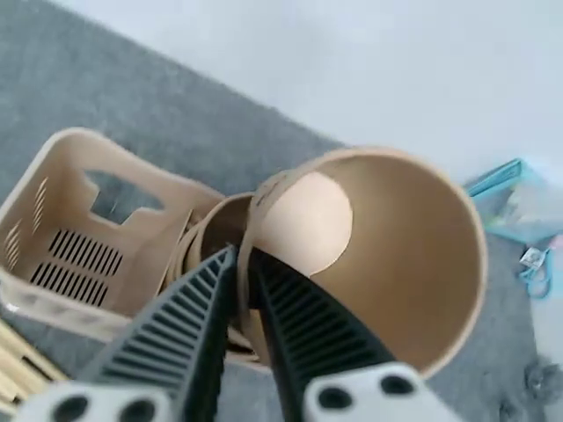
Where along the depth axis is point (x=486, y=36), counting from the camera?
Answer:
About 35.6 cm
Say the depth of point (x=212, y=339).
Answer:
About 9.4 cm
the camera and point (x=332, y=335) less than 5 cm apart?
Answer:
Nope
how about point (x=479, y=178), is it farther than 30 cm from the camera
Answer:
Yep
Find which of point (x=257, y=99) and point (x=123, y=358) lies farther from the camera.
Answer:
Point (x=257, y=99)
Say how far point (x=332, y=335) is from point (x=123, y=358).
Answer:
About 4.6 cm
Under 5.2 cm from the camera, point (x=347, y=338)?
Answer:
Nope
